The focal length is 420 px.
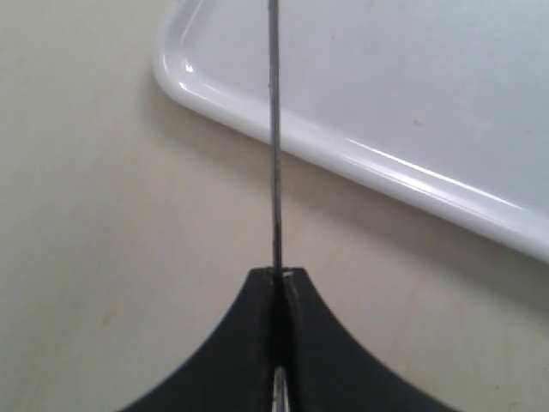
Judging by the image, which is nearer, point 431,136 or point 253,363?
point 253,363

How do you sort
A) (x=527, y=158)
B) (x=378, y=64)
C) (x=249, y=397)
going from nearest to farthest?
(x=249, y=397)
(x=527, y=158)
(x=378, y=64)

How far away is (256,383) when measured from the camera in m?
0.065

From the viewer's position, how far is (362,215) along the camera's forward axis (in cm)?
17.3

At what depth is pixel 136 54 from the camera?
21.3 centimetres

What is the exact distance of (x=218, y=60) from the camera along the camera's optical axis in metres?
0.202

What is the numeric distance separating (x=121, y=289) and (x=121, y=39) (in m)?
0.125

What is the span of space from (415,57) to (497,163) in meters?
0.056

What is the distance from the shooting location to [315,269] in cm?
17.2

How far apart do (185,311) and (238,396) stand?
12.2 cm

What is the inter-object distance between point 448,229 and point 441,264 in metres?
0.014

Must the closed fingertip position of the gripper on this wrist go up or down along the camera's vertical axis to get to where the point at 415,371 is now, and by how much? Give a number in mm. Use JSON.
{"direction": "down", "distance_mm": 36}

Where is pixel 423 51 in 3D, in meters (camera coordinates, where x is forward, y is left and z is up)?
(0.185, -0.065, 0.059)

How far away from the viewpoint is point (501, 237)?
6.31 inches

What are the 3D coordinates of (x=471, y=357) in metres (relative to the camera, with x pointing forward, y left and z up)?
(0.154, -0.072, -0.062)

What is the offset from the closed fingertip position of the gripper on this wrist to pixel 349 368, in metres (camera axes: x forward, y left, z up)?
(-0.050, -0.011, 0.002)

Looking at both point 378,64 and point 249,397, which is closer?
point 249,397

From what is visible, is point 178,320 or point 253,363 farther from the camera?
point 178,320

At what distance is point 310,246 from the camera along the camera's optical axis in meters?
0.174

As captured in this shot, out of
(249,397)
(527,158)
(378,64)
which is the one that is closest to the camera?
(249,397)

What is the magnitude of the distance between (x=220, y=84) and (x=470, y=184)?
0.116 m

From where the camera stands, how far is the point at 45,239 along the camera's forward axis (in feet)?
0.649

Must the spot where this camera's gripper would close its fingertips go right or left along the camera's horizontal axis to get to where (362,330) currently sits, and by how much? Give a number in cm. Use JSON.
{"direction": "right", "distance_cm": 3.3}

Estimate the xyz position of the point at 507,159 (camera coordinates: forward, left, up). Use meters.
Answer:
(0.168, -0.092, 0.011)

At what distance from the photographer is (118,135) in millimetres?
204

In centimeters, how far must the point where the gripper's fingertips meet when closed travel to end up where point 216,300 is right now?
6.4

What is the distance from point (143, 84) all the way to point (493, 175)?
0.162 meters
